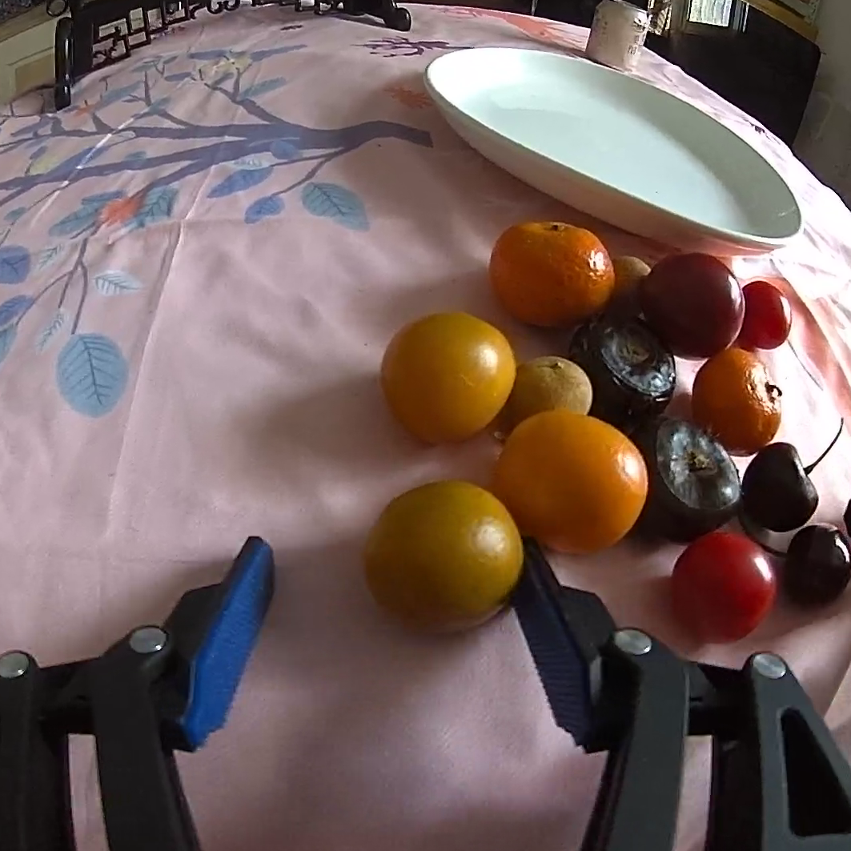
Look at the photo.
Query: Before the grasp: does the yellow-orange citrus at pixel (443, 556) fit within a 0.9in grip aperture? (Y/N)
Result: N
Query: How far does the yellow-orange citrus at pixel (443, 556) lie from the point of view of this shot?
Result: 9.7cm
